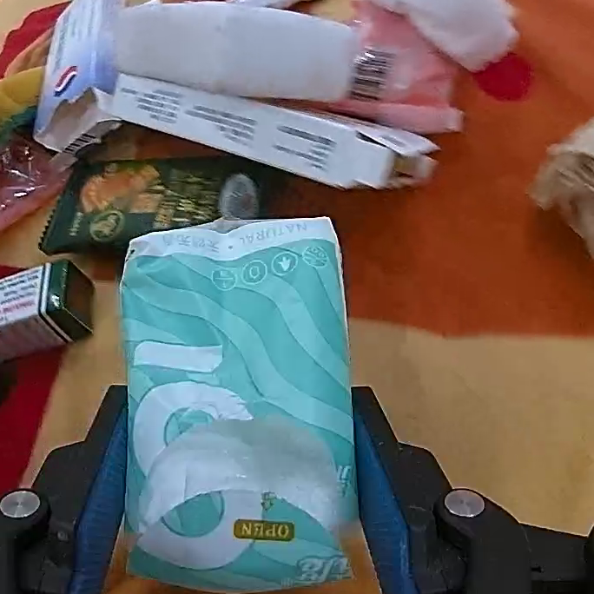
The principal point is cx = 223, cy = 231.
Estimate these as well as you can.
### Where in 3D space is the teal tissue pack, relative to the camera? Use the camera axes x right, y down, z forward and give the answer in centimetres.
(0.1, 1.6, 11.2)

